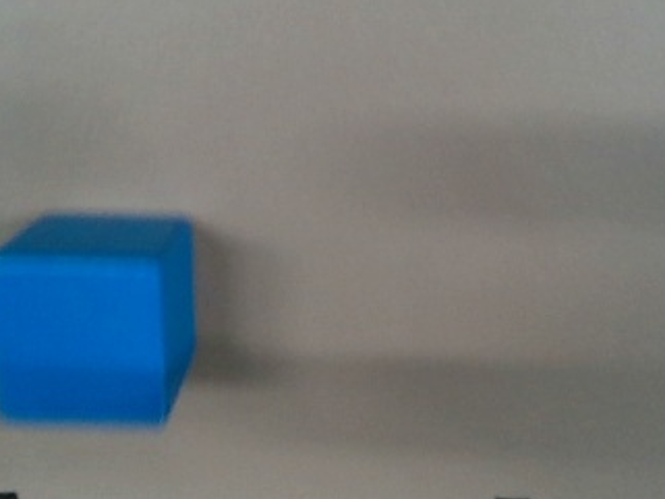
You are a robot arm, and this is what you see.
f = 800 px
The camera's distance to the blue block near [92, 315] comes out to 220 millimetres.
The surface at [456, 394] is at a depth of 276 millimetres.
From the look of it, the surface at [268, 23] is 238 millimetres from the camera.
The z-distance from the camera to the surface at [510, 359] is 272 millimetres.
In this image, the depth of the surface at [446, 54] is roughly 241 millimetres.
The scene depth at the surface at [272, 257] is 261 millimetres.
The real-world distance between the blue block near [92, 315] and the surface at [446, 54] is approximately 128 millimetres.
